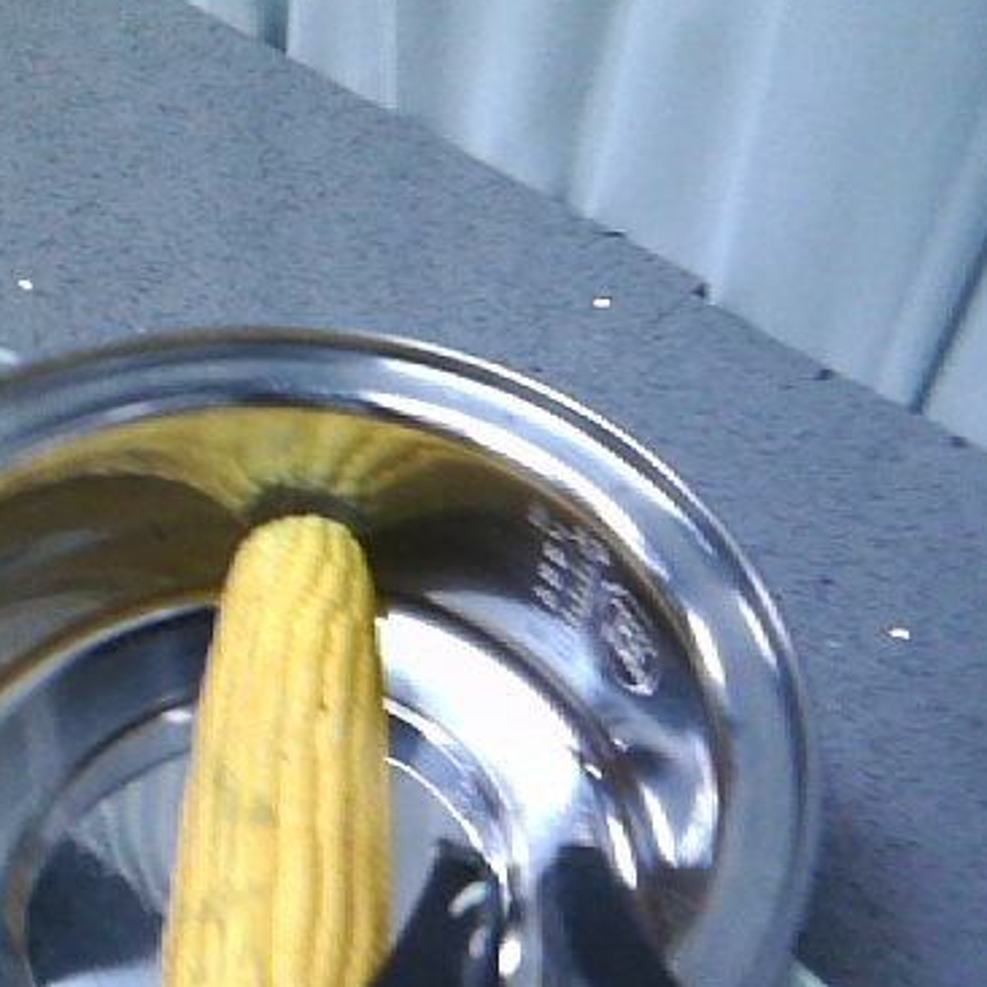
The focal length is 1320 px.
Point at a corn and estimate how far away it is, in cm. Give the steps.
Location: (276, 920)
Endpoints: (186, 795), (389, 824)
Span in pixels = sqrt((389 - 186)^2 + (824 - 795)^2) = 205 px
Physical span ≈ 4.8 cm
Distance = focal length * physical span / span in pixels = 1320 * 4.8 / 205 = 30.9 cm
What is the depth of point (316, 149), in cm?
63.8
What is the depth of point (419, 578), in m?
0.385
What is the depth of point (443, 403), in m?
0.352
